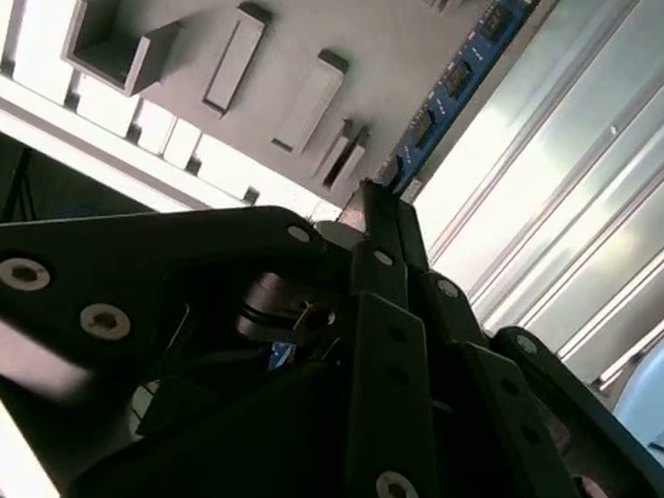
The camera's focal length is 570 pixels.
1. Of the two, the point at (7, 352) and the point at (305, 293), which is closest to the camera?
The point at (7, 352)
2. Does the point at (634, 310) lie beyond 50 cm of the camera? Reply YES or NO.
NO
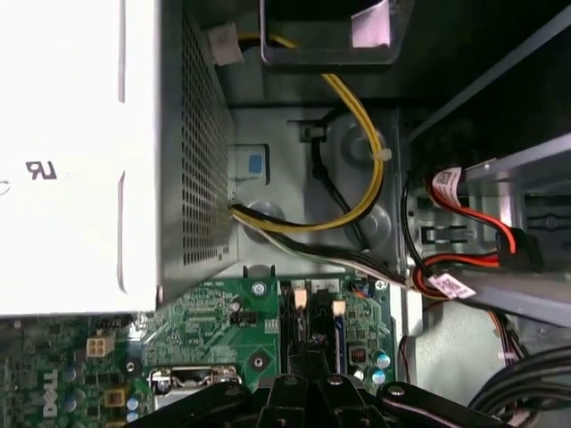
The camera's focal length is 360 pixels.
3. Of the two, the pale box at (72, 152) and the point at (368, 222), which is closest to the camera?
The pale box at (72, 152)
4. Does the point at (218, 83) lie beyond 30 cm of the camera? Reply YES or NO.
NO
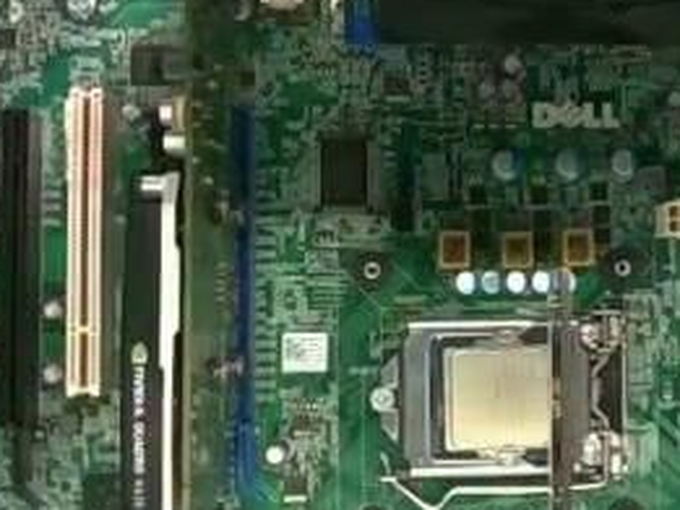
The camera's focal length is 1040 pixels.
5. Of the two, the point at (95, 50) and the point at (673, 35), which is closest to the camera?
The point at (673, 35)
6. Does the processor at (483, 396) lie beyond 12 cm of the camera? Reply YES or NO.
YES
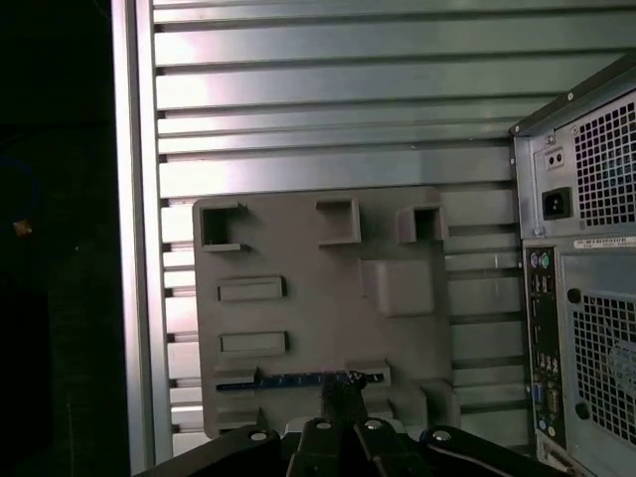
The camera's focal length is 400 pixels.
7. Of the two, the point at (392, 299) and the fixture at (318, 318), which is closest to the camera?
The point at (392, 299)
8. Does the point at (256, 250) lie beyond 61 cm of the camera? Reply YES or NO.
NO
